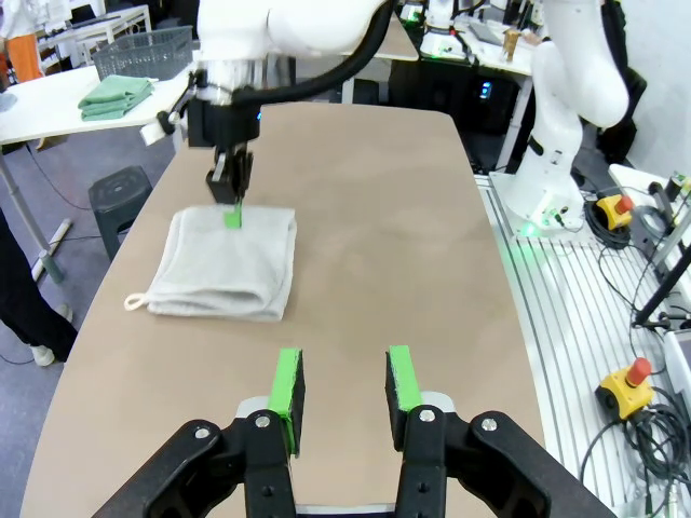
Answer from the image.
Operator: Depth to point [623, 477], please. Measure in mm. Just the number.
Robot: 456
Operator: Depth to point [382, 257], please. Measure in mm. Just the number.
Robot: 564
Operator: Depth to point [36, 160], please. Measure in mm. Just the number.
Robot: 2357
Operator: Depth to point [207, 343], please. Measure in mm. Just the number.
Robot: 455
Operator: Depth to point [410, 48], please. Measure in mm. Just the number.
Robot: 1637
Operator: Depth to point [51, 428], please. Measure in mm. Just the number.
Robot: 350
